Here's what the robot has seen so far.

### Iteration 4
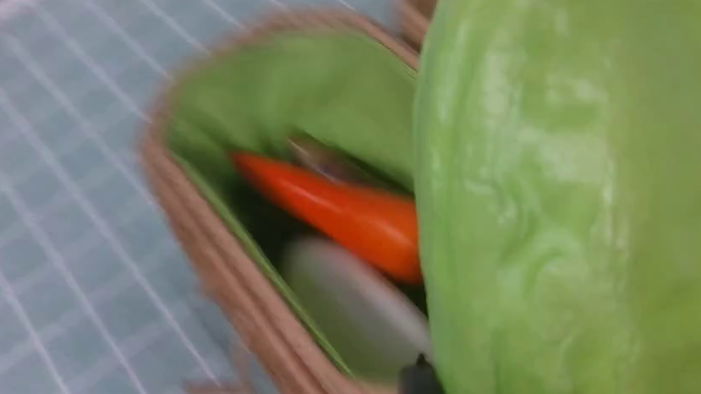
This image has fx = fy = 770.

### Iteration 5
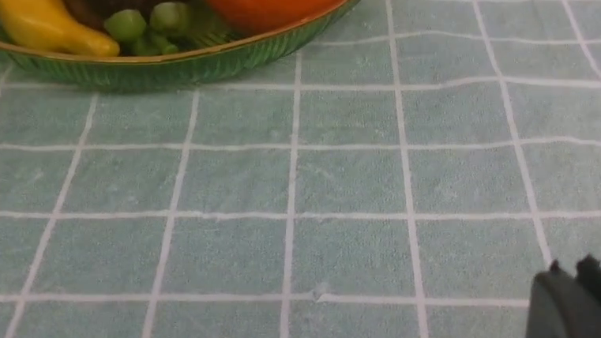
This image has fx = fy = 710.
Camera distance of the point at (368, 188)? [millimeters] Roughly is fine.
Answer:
294 millimetres.
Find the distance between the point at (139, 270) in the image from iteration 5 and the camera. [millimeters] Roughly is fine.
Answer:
269 millimetres.
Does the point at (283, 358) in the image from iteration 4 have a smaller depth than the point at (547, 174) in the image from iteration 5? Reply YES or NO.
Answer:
NO.
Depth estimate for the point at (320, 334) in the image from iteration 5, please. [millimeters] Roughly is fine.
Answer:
247 millimetres.
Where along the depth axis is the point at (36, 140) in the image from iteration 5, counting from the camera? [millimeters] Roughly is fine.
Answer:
321 millimetres.
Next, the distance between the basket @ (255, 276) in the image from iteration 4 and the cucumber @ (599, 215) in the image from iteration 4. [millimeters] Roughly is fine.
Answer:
288 millimetres.
